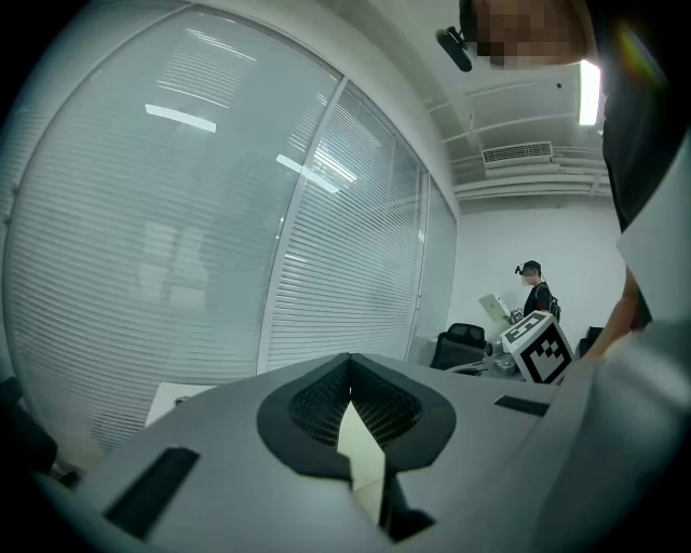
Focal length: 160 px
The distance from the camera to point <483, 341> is 95.8 centimeters.
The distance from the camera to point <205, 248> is 36.8 centimeters.
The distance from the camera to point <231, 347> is 42.4 centimeters.
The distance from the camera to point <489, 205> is 177.4 centimeters.
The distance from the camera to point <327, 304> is 66.2 centimeters.
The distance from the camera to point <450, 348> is 117.0 centimeters.
